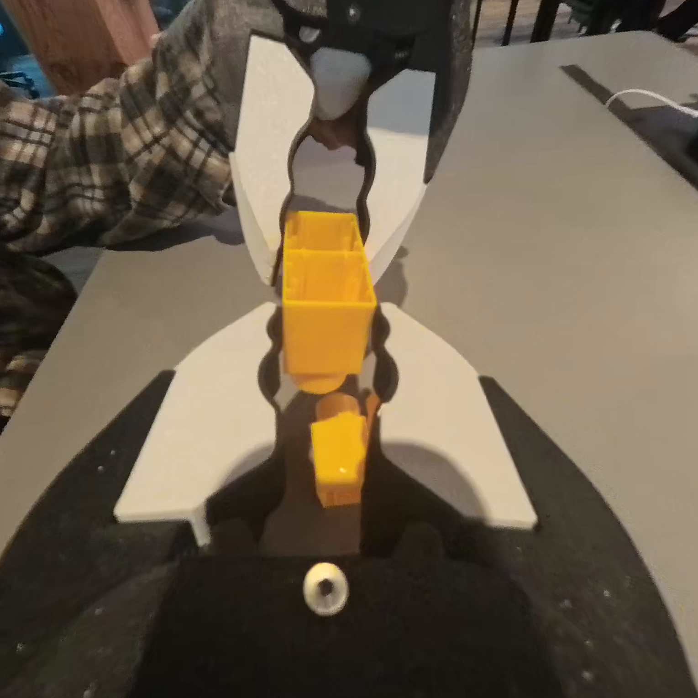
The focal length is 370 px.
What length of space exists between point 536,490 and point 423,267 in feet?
0.89

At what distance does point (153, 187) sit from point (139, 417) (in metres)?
0.29

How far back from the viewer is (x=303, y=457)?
230 millimetres

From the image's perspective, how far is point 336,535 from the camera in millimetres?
204

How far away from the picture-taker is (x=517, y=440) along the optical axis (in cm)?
7.9

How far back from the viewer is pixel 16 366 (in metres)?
0.32

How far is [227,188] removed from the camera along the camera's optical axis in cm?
30.0

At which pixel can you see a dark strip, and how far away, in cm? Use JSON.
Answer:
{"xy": [583, 79], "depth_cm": 51.8}

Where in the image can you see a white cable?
(680, 107)

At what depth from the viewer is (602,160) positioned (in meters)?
0.40

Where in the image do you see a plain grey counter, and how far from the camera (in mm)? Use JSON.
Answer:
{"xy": [554, 275], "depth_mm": 305}

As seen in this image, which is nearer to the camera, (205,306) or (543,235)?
(205,306)

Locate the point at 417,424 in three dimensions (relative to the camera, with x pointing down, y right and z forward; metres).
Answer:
(0.016, 0.015, 0.081)

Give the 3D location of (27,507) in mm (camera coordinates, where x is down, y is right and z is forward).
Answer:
(97, -198, 219)

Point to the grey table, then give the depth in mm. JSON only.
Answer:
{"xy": [554, 323], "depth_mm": 278}

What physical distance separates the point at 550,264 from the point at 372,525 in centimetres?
25.1

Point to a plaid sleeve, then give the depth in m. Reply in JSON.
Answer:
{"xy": [56, 162], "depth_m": 0.294}

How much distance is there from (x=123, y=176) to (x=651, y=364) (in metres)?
0.43

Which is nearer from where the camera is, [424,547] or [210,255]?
[424,547]

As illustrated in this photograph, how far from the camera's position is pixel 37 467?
23.4 cm

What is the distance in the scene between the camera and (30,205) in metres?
0.30
